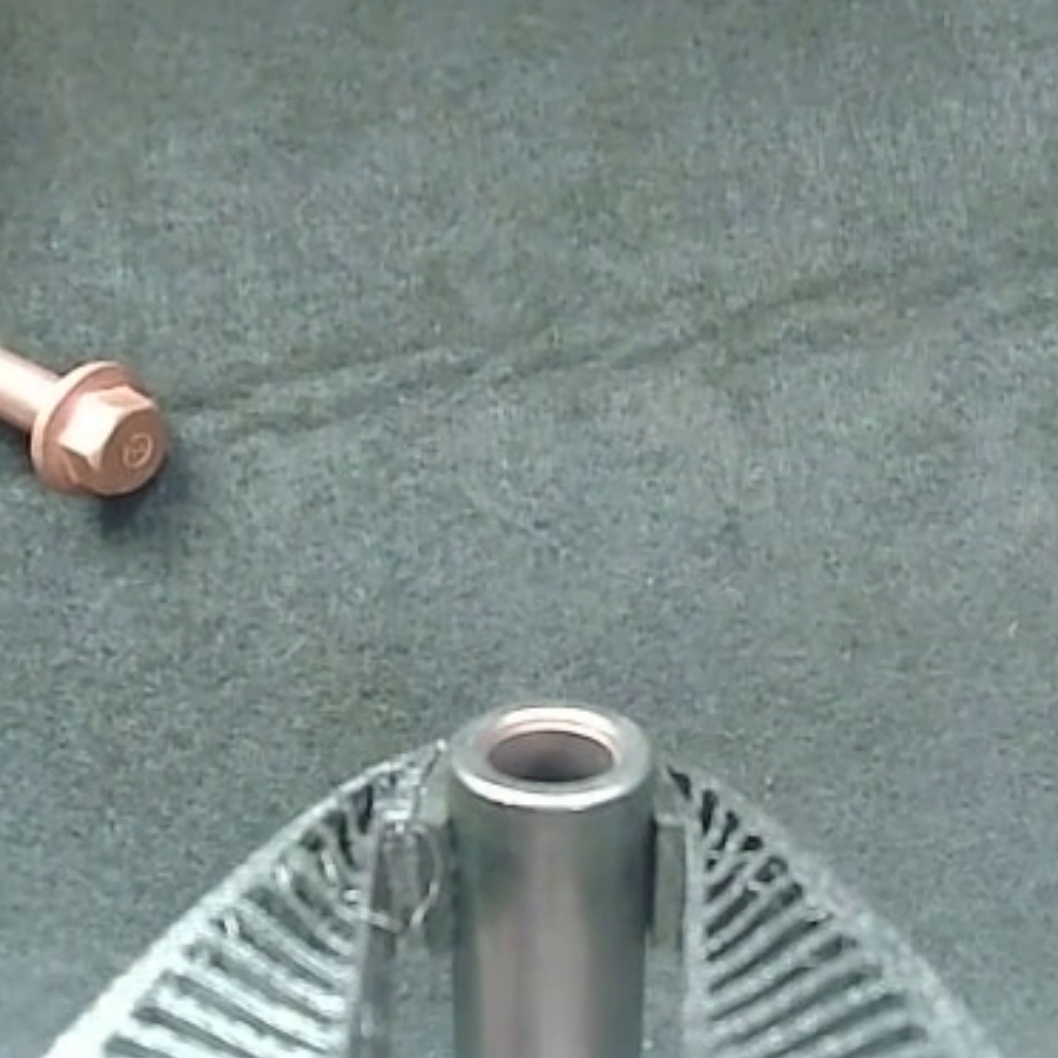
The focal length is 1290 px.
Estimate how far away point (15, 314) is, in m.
0.215
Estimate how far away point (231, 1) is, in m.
0.226
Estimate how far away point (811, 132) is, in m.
0.209
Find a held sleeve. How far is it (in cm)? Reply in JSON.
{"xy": [553, 959], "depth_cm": 12.0}
